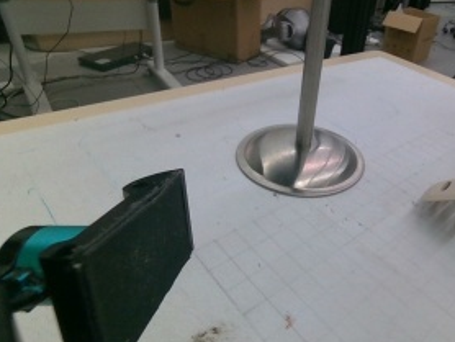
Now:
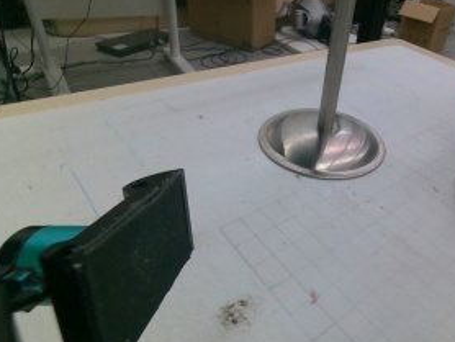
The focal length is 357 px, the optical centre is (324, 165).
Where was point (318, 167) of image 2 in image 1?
[296, 185]
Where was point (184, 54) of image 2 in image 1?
[168, 68]
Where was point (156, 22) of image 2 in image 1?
[140, 35]
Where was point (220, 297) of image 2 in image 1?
[191, 325]
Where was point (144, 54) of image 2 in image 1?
[128, 68]
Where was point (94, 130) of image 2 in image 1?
[65, 152]
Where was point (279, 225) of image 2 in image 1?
[254, 246]
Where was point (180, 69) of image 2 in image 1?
[165, 83]
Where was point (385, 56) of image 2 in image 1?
[366, 68]
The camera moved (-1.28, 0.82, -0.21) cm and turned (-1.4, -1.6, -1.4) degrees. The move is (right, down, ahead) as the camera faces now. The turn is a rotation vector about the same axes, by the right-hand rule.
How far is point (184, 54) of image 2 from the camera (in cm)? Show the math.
Same point in image 1: (168, 68)
Lens distortion: small
Corrected for the turn = (168, 68) rotated by (1.4, 1.6, 1.4) degrees = (181, 56)
Parallax in x = 181 - 184 = -3 px, too small to triangulate
Depth ≈ 212.7 cm
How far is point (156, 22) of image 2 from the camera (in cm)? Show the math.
Same point in image 1: (140, 35)
Lens distortion: small
Corrected for the turn = (140, 35) rotated by (1.4, 1.6, 1.4) degrees = (154, 23)
Parallax in x = 154 - 156 = -2 px, too small to triangulate
Depth ≈ 217.6 cm
